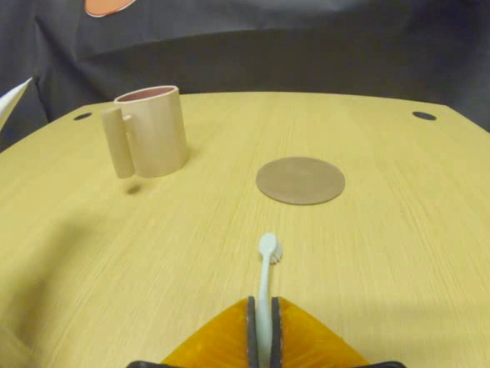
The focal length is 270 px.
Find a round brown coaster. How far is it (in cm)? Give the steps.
Location: (297, 180)
Edges: (256, 180), (344, 180)
Size in the image = 344 - 256 = 88 px
Actual size ≈ 9.0 cm
Distance = focal length × actual size / size in the image = 270 × 9.0 / 88 = 27.6 cm
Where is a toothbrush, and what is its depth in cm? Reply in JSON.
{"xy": [268, 243], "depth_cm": 18.5}
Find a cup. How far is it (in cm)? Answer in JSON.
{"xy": [142, 122], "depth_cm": 24.7}
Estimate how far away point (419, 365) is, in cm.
9.8
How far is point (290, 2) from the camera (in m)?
0.465
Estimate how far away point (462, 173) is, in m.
0.267
